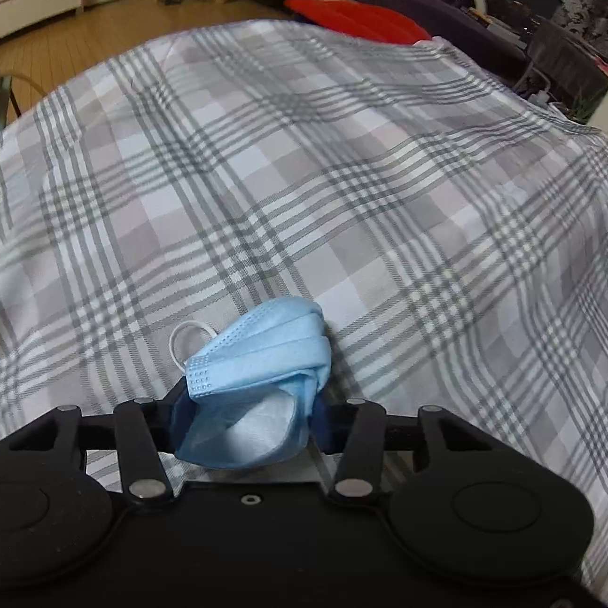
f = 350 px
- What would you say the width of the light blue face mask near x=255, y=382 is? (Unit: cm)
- approx. 5.2 cm
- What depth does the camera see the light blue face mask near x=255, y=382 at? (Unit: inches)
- approx. 5.1 in
